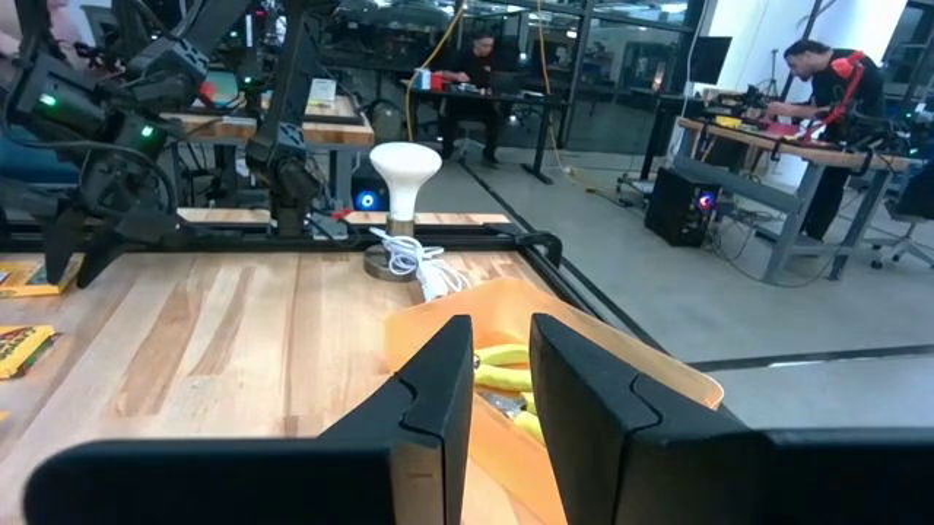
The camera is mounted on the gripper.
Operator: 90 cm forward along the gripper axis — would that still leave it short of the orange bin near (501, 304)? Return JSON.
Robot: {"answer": false}
